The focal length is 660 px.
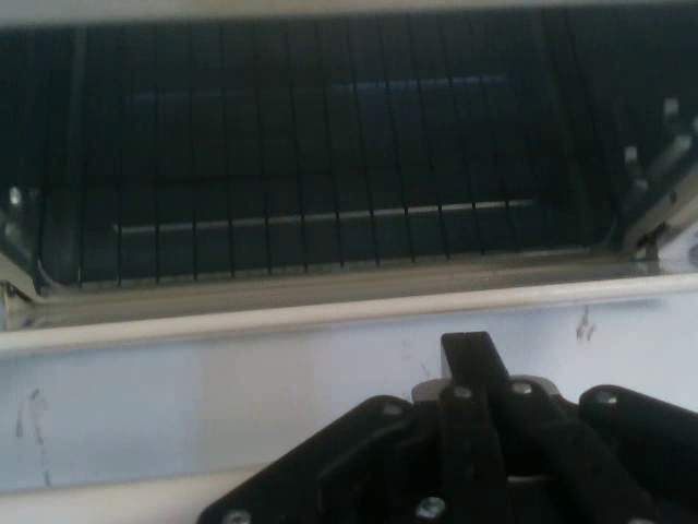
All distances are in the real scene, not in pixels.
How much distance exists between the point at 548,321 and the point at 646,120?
0.144 metres

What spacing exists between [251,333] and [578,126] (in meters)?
0.279

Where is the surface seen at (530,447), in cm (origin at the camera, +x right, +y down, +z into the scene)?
(3.2, 3.3, 11.8)

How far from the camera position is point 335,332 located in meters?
0.446

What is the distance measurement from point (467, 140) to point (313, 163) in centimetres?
11.7

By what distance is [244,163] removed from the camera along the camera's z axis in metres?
0.477

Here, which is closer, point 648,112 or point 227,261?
point 648,112

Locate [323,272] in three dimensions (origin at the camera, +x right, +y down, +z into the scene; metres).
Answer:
(-0.018, 0.007, 0.437)

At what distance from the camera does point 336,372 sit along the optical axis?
0.435 meters

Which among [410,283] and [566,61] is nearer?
[410,283]

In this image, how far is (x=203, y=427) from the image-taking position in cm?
41.8

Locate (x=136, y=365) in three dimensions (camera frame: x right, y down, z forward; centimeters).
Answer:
(-13.9, 6.8, 43.3)

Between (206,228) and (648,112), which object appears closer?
(648,112)

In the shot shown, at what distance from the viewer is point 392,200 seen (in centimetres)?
47.5

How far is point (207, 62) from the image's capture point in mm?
506

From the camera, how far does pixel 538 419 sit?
125 mm

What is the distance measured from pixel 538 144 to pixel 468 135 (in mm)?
52

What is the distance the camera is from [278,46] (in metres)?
0.516

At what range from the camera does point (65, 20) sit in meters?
0.188

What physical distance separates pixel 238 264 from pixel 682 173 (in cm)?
27.8

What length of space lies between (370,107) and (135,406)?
0.270 metres
